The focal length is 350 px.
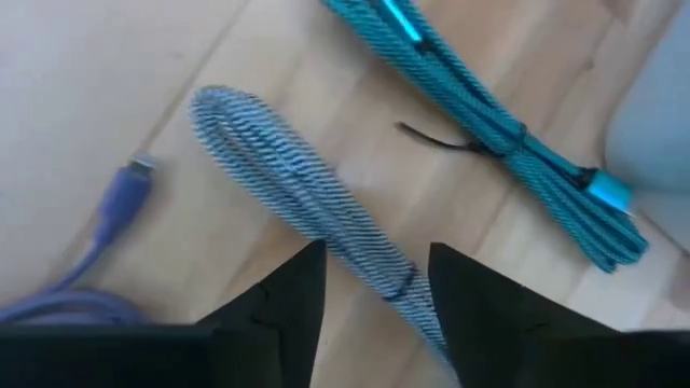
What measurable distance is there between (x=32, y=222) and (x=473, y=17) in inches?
6.14

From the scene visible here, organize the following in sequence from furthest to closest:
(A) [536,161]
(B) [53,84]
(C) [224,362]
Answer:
(A) [536,161] > (B) [53,84] > (C) [224,362]

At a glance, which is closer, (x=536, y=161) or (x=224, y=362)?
(x=224, y=362)

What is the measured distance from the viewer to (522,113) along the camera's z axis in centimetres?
13.4

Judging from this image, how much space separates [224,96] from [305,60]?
0.030 m

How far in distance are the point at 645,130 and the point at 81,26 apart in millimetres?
189

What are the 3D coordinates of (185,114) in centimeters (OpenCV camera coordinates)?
(-4.9, -2.5, 10.6)

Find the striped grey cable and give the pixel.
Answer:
(307, 203)

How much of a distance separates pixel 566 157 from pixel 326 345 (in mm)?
119

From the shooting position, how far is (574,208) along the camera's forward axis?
5.24 inches

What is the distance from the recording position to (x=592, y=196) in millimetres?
133

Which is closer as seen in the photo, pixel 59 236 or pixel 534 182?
pixel 59 236

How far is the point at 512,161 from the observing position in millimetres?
127

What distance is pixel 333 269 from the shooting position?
122 millimetres

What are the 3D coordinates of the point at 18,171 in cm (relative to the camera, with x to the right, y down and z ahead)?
(-9.2, -0.7, 9.7)

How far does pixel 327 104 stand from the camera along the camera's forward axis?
11.6cm

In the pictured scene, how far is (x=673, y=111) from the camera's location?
127 mm

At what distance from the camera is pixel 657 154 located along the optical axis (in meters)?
0.125
